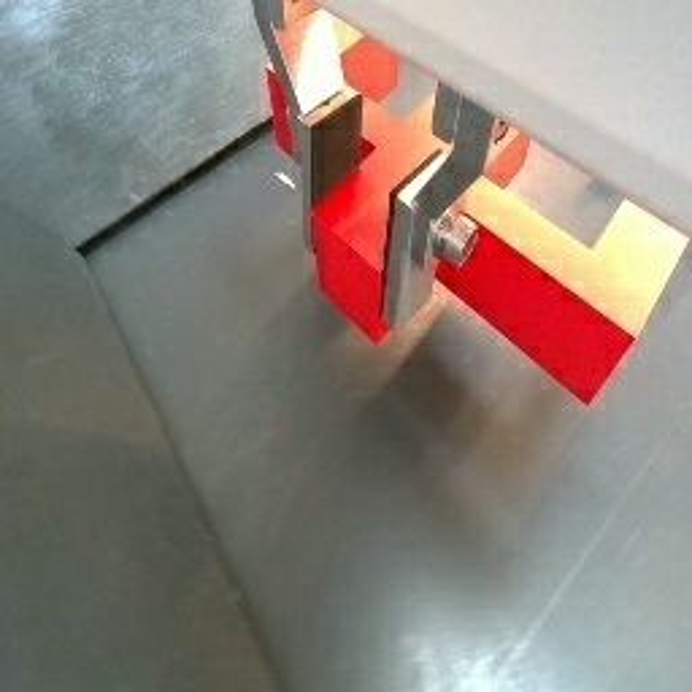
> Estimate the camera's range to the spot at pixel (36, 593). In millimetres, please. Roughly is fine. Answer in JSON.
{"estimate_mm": 120}
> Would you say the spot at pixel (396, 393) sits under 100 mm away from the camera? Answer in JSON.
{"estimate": false}
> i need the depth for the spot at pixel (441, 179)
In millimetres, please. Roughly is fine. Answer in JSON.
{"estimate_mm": 110}
